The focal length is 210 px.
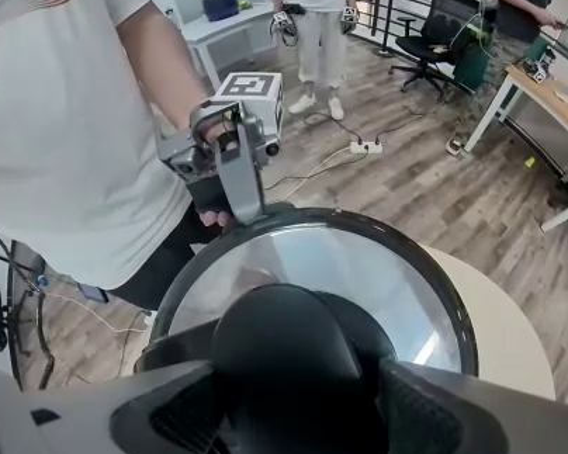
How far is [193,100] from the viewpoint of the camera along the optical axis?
0.27 metres

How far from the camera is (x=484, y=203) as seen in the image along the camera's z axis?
1.19m

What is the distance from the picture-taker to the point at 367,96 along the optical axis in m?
1.81

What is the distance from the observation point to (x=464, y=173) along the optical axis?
4.313 feet

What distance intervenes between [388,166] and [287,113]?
0.99 m

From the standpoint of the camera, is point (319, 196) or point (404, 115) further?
point (404, 115)

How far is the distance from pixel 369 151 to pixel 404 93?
104.2 centimetres

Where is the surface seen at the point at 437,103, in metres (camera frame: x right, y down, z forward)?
(1.500, -1.303, 1.707)

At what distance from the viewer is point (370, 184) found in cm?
135.8

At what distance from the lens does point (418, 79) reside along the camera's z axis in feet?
6.30

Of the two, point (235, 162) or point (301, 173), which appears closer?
point (235, 162)

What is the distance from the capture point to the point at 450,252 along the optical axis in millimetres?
1081

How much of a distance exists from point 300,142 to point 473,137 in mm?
1363

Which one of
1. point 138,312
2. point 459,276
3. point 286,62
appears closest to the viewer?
point 459,276

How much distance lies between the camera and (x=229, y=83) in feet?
0.75

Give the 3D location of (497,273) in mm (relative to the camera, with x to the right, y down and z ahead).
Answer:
(1360, 251, 956)

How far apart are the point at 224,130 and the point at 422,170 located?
1590mm

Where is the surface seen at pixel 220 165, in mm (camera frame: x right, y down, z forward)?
(-61, -60, 199)

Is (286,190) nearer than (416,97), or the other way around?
(286,190)

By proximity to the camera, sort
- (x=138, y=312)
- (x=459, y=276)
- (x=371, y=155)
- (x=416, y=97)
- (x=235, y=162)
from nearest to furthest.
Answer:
(x=235, y=162)
(x=459, y=276)
(x=138, y=312)
(x=371, y=155)
(x=416, y=97)

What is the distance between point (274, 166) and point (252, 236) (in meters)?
1.44

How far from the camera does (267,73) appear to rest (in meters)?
0.24

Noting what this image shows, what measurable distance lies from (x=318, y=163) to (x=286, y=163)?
9.11 inches
